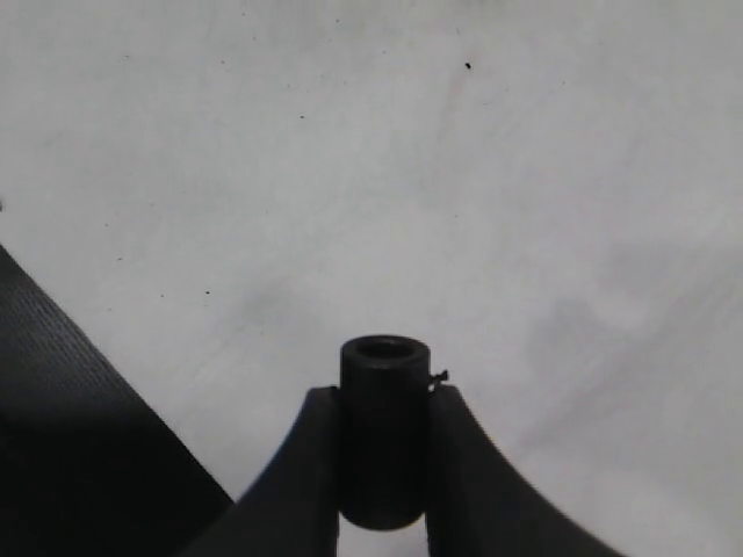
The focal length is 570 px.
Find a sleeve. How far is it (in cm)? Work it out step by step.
Position in the image: (383, 428)
Edge pixels: (382, 530), (388, 336)
Apparent span = sqrt((388 - 382)^2 + (530 - 336)^2) = 194 px
True span ≈ 3.6 cm
Depth = focal length * true span / apparent span = 570 * 3.6 / 194 = 10.6 cm
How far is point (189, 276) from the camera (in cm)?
31.1
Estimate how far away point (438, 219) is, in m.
0.315
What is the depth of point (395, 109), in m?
0.318
